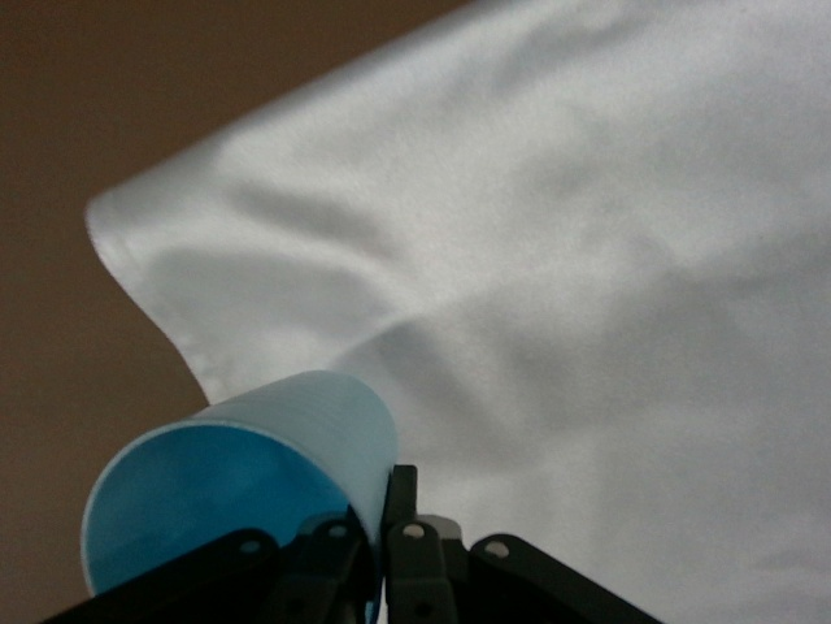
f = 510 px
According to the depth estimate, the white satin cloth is 20.6 cm from the camera.
